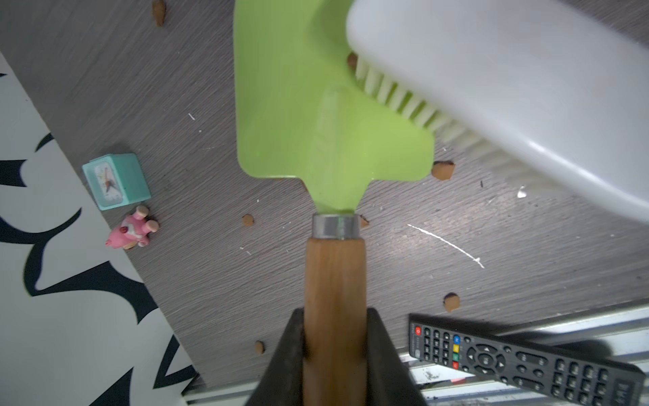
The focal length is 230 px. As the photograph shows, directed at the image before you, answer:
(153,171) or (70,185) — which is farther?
(70,185)

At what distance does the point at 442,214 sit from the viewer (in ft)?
0.687

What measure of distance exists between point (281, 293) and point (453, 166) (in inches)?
9.19

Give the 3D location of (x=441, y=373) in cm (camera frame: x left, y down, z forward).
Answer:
(-11.9, 17.8, 24.3)

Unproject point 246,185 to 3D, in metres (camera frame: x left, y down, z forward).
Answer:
(0.096, -0.011, 0.260)

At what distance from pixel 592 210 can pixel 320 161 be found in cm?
23.5

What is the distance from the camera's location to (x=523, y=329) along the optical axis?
21.3 centimetres

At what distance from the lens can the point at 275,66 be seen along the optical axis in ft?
0.238

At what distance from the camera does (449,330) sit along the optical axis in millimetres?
221

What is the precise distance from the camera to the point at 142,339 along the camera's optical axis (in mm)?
374

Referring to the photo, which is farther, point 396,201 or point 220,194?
point 220,194

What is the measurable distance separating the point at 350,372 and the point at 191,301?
0.361m

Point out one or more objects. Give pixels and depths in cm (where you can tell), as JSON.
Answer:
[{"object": "green blade", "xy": [299, 105], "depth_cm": 7.4}, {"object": "wooden handle", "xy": [334, 274]}]

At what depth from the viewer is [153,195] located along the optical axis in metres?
0.305

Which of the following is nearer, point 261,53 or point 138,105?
point 261,53

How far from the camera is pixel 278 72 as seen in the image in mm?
73

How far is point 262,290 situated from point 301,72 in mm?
276

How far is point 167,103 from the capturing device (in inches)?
10.37
